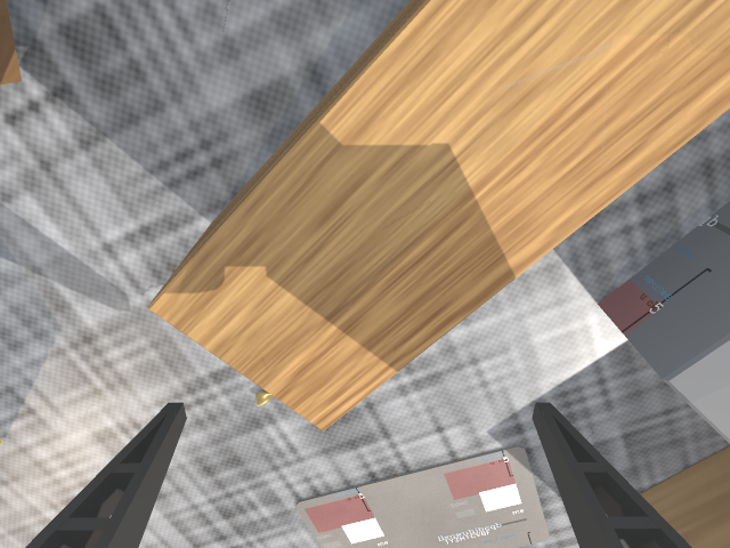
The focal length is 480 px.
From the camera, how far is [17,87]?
0.113 metres

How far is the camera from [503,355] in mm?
150

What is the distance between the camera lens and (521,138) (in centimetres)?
7.6

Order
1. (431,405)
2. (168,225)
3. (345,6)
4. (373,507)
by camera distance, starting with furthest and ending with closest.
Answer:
(373,507) → (431,405) → (168,225) → (345,6)

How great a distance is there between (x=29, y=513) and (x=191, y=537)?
60 mm

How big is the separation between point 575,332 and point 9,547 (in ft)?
0.740

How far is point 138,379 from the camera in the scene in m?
0.153

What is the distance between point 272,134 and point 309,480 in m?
0.122

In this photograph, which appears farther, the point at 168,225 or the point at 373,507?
the point at 373,507

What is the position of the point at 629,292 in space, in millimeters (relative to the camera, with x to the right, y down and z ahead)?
(73, 5, 134)

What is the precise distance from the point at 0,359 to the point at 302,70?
12.7 centimetres

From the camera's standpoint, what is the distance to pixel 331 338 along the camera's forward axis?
0.093 metres

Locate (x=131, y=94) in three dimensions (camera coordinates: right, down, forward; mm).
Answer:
(-55, -42, 114)

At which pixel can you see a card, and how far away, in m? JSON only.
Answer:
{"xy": [436, 507], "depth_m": 0.180}

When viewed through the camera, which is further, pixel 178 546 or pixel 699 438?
pixel 178 546

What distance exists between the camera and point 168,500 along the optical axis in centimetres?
17.8

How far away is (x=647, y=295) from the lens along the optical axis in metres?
0.129

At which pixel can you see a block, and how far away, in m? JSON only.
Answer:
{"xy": [440, 183], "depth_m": 0.079}

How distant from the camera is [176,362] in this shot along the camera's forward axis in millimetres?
150
